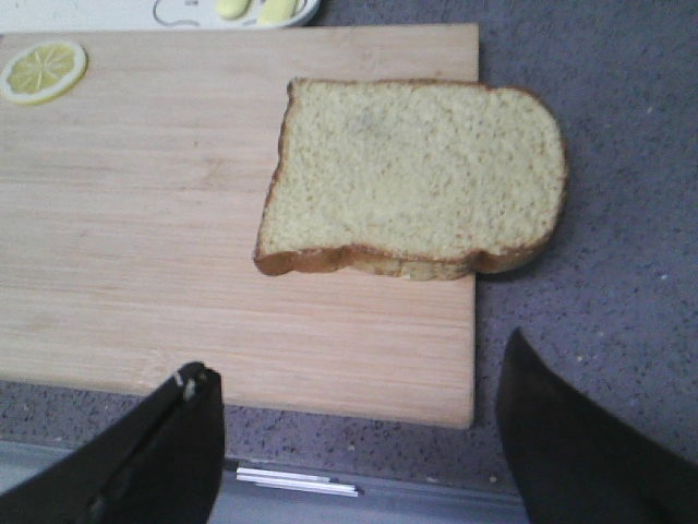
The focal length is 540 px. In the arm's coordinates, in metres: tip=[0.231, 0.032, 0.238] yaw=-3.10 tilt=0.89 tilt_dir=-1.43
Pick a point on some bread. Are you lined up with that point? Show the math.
Bread: at (410, 179)
Going straight down, the gripper lands at: (398, 476)
Offset right in the picture ≈ 0.016 m
Offset up in the picture ≈ 0.126 m
Picture right, in the arm's axes = (cos(yaw), sin(yaw)) = (cos(-3.10), sin(-3.10)) = (-0.999, -0.042)
Picture up, in the arm's axes = (-sin(yaw), cos(yaw)) = (0.042, -0.999)
Move = offset right × picture right + offset up × picture up = 0.016 × (-0.999, -0.042) + 0.126 × (0.042, -0.999) = (-0.011, -0.127) m
Goal = tip + move = (0.231, 0.032) + (-0.011, -0.127) = (0.220, -0.095) m
Distance to move = √((-0.011)² + (-0.127)²) = 0.127 m
Lined up (within 0.02 m)? 0.127 ≥ 0.02, so no
